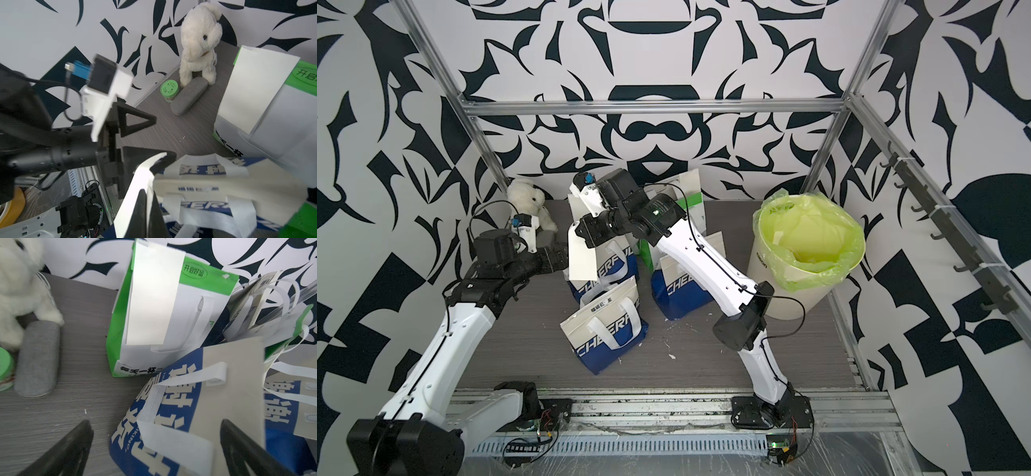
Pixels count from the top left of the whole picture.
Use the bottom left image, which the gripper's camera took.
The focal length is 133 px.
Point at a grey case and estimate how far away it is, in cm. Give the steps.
Pixel: (37, 359)
Endpoints: (33, 397), (43, 320)
Size in the image = √((43 - 33)² + (397 - 320)²) = 78 px
Actual size ≈ 15.2 cm
Distance = focal length × actual size / size in the image = 133 × 15.2 / 78 = 25.9 cm
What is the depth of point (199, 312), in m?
0.23
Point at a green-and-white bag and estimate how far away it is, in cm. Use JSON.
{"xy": [192, 324], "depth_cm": 24.0}
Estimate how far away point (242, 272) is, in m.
0.51
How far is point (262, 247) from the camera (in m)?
0.44
